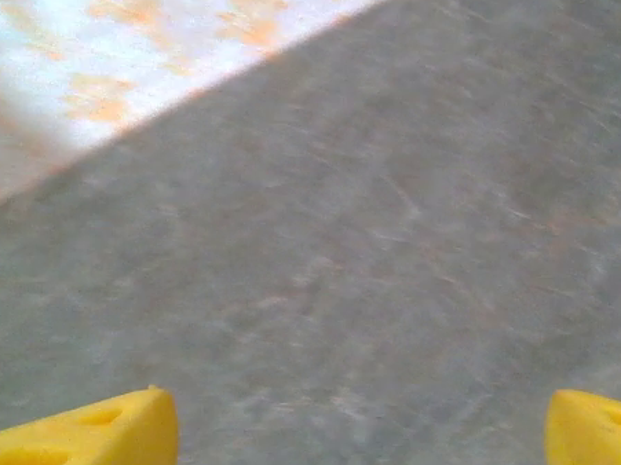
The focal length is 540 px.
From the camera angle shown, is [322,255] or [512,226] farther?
[322,255]

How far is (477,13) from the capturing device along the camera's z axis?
404 mm

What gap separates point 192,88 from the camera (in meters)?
0.472

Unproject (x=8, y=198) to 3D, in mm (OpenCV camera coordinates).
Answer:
(-260, -30, 488)

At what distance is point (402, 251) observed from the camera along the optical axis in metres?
0.319

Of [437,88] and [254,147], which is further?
[254,147]

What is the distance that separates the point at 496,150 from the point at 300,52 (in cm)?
20.3

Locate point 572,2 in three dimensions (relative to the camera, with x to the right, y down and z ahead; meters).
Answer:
(0.193, -0.171, 0.375)

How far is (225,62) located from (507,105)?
0.796ft

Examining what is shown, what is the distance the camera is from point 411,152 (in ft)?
1.166

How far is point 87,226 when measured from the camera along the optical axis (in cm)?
43.1

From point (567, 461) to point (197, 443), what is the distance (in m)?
0.255

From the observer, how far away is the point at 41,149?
47.3 centimetres

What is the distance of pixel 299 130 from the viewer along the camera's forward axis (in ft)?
1.327

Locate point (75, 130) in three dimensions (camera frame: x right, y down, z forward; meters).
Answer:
(-0.198, -0.087, 0.469)

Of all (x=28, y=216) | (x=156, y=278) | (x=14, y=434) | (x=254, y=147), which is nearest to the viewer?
(x=14, y=434)

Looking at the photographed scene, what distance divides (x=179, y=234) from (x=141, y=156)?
0.102 metres

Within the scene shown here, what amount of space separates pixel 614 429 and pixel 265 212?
1.028 feet

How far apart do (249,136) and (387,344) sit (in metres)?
0.206

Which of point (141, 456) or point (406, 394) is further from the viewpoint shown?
point (406, 394)

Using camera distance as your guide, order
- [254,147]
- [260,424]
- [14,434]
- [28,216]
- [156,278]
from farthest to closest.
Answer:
[28,216] → [254,147] → [156,278] → [260,424] → [14,434]

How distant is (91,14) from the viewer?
1.325ft

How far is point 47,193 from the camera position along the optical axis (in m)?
0.473
